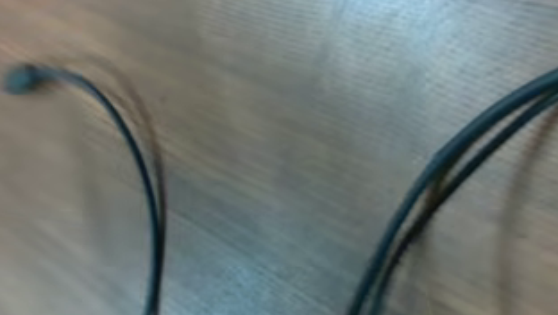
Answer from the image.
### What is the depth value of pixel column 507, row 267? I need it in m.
approximately 0.172 m

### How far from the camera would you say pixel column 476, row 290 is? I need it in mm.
approximately 178 mm

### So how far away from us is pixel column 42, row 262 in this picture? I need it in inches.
approximately 13.3 in

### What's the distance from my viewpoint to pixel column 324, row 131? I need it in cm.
approximately 21.3 cm

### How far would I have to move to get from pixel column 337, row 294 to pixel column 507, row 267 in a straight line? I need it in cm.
approximately 6.4 cm

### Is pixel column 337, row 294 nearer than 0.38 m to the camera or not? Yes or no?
yes

